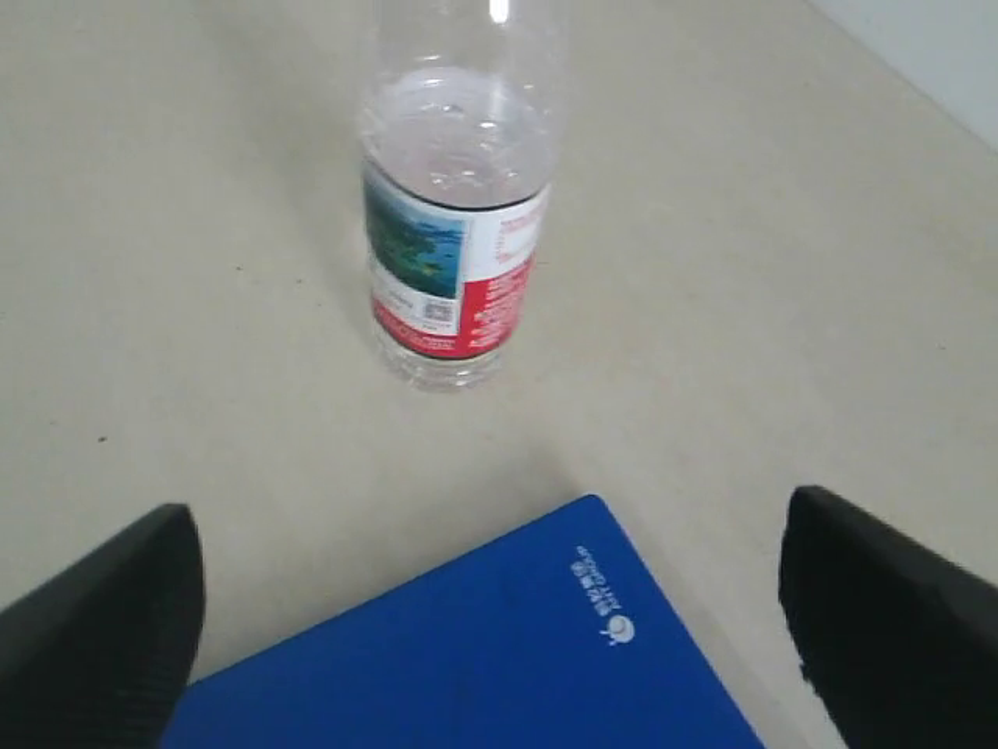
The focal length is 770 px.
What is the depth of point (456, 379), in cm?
32.6
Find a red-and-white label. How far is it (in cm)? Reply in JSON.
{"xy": [448, 266], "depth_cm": 24.4}
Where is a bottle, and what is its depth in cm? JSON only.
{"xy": [462, 113], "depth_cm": 21.4}
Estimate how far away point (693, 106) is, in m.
0.48
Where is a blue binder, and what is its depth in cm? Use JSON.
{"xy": [538, 640], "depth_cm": 27.1}
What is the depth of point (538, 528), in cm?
29.6
